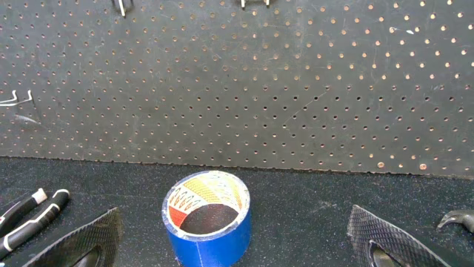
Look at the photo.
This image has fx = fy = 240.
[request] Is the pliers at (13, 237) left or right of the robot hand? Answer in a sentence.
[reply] Compared with the jaws, the pliers at (13, 237) are off to the left.
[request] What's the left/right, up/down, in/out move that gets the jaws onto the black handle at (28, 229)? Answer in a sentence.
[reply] To land the fingertips on the black handle at (28, 229), translate the gripper 9.4 inches left, 5.9 inches down and 4.5 inches forward.
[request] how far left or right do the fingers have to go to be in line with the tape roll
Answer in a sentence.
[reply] The side offset from the fingertips to the tape roll works out to 1.5 inches left.
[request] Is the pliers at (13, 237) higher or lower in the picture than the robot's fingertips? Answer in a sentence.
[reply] The pliers at (13, 237) is lower in the picture.
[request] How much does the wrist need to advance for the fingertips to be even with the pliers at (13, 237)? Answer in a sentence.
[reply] The axial distance from the jaws to the pliers at (13, 237) is 4.1 inches.
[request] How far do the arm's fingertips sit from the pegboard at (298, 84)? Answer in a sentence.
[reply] The pegboard lies roughly 9.3 inches from the fingertips.
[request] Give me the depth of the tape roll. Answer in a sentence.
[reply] The image puts the tape roll at a depth of 11.4 inches.
